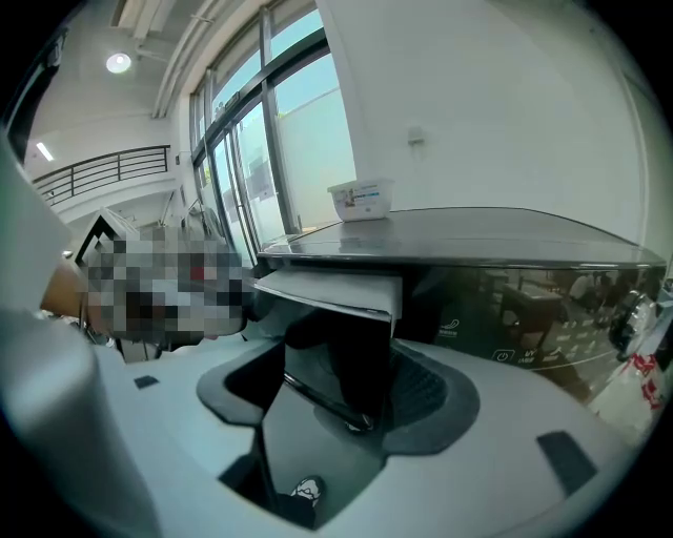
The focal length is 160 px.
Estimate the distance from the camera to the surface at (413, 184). 772 mm
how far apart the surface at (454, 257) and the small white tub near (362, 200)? 300 mm
